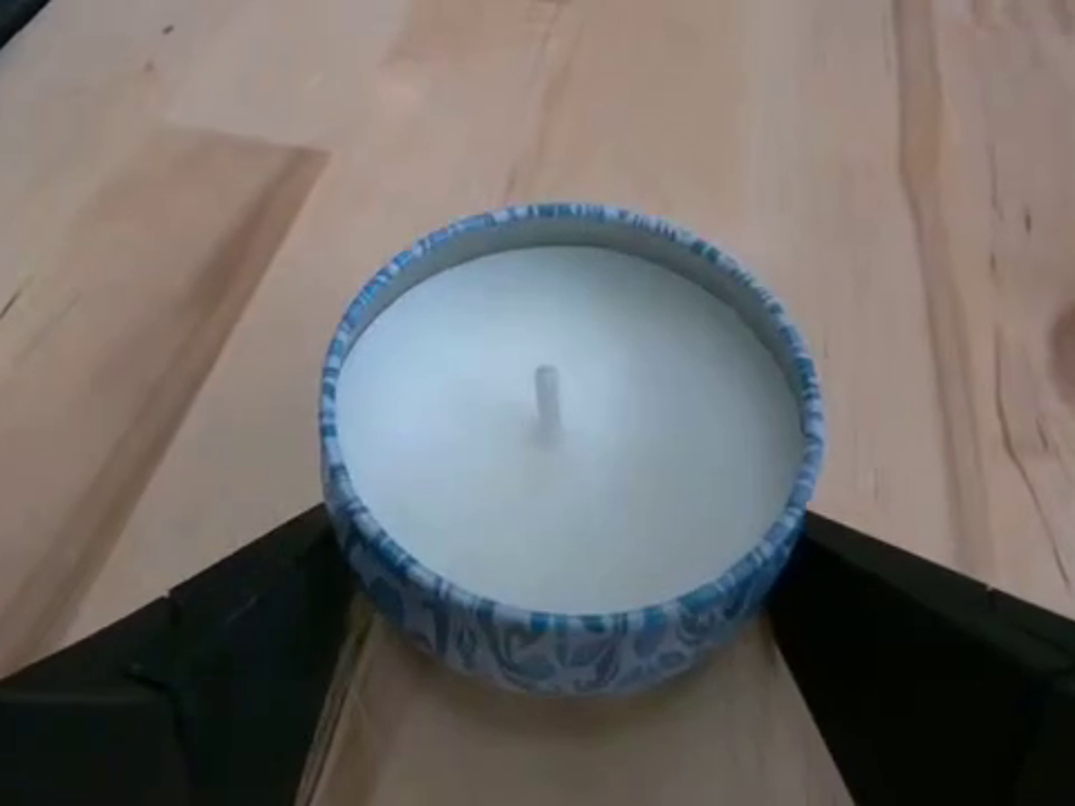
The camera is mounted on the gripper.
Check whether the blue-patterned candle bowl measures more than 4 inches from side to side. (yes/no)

no

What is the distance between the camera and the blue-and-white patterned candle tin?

3.8 inches

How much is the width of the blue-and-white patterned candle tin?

2.3 inches

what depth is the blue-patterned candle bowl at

3.1 inches

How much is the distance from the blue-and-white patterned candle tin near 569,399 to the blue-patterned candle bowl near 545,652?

1.3 inches

